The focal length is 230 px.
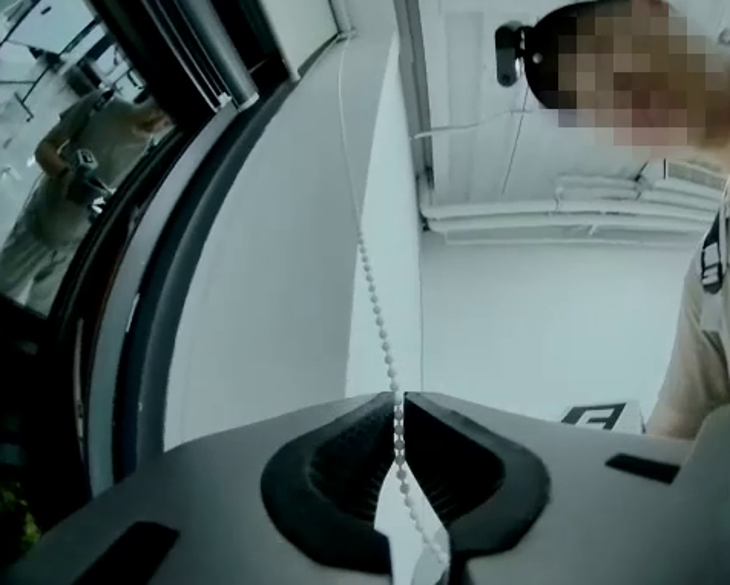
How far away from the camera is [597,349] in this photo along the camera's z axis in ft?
4.117

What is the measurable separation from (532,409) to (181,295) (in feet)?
6.240

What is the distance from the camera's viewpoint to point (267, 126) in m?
0.401

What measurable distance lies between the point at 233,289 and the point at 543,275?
6.854 feet

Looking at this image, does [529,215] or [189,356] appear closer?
[189,356]

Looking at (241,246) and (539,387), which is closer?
(241,246)

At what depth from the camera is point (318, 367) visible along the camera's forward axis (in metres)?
0.193

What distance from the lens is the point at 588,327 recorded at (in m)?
1.331

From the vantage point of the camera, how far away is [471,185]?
1.680 meters

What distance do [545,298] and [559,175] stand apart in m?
1.030

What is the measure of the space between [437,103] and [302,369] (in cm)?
136.9

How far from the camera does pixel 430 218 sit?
1645mm

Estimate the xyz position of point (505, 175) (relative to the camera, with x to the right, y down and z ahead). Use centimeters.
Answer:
(110.4, -93.7, 151.4)

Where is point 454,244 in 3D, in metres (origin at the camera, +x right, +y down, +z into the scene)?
(0.766, -0.409, 1.864)

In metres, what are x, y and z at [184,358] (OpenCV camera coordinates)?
(-0.216, 0.080, 0.243)

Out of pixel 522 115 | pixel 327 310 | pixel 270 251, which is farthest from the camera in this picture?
pixel 522 115

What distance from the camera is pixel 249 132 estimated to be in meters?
0.362

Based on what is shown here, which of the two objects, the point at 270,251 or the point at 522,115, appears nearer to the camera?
the point at 270,251

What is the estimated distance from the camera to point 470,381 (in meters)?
1.466

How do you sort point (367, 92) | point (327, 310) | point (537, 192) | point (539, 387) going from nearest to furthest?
point (327, 310)
point (367, 92)
point (539, 387)
point (537, 192)

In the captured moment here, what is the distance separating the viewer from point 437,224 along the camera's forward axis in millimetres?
1663

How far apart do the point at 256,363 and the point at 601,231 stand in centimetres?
260.6

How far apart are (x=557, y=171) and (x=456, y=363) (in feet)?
5.650
